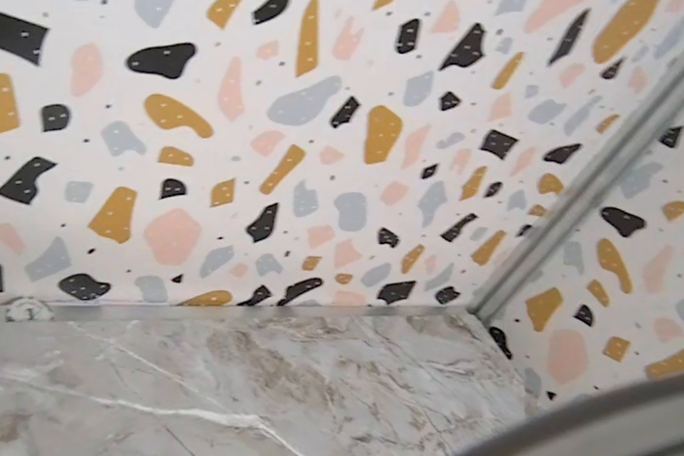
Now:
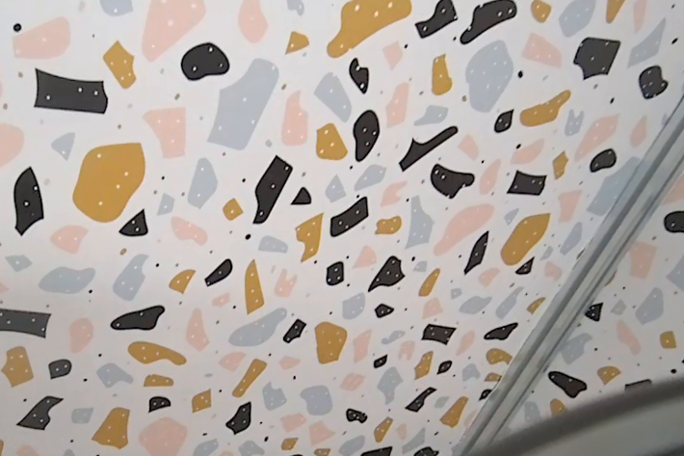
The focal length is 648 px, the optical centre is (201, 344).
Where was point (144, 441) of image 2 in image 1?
[149, 237]
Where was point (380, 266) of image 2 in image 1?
[460, 35]
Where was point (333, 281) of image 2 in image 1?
[404, 48]
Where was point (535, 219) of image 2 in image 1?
[643, 1]
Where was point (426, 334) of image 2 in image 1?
[486, 142]
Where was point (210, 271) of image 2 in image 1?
[261, 1]
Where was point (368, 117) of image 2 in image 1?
out of view
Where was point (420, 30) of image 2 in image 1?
out of view
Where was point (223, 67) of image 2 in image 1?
out of view
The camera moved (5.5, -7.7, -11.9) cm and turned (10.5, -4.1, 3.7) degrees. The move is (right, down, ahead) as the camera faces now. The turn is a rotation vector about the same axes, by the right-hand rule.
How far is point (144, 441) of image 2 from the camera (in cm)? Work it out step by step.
Same point in image 1: (149, 237)
Lens distortion: small, but non-square pixels can throw off triangulation
Estimated depth ≈ 69.7 cm
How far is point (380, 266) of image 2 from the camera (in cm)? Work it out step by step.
Same point in image 1: (460, 35)
Lens distortion: small, but non-square pixels can throw off triangulation
Estimated depth ≈ 68.0 cm
